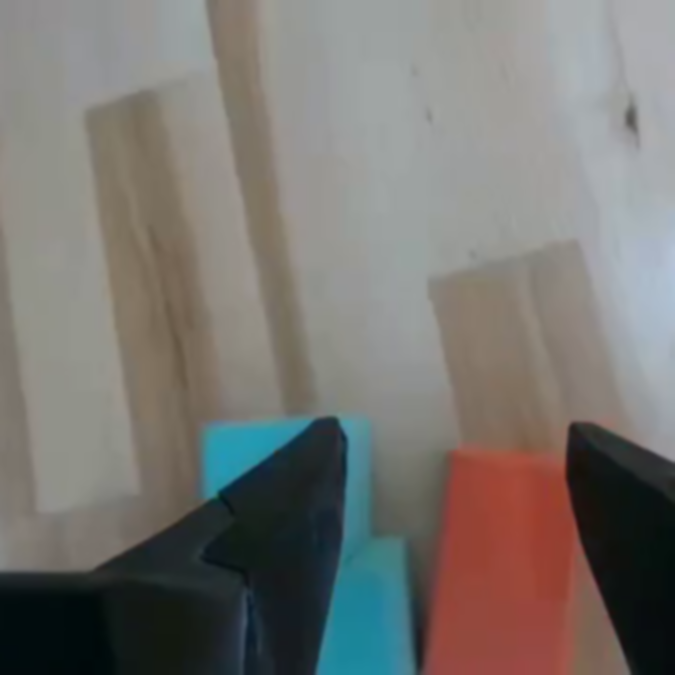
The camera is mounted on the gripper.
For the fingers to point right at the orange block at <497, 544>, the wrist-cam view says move down.
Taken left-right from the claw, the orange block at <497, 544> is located 0.9 cm right.
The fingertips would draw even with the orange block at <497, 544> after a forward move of 0.7 cm.
